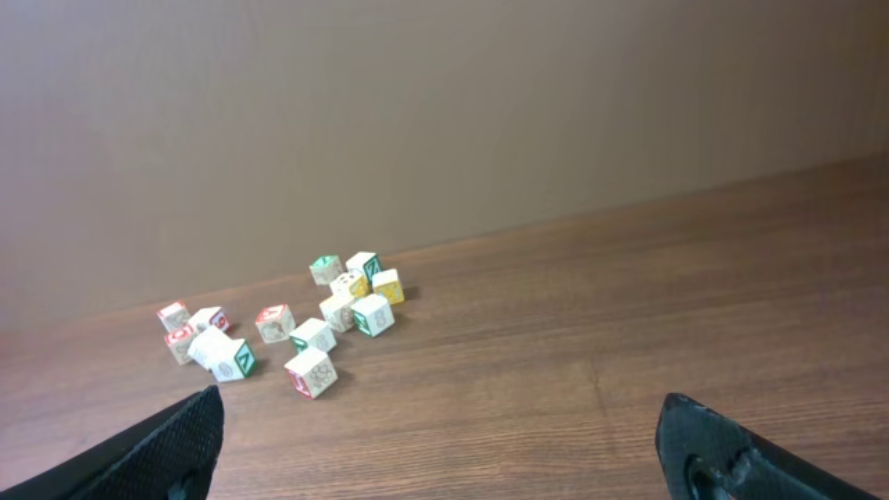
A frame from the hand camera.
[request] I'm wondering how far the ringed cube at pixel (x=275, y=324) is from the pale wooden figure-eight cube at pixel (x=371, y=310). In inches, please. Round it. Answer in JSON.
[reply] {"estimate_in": 5}
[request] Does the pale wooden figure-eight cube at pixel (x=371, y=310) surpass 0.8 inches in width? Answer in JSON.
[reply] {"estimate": true}
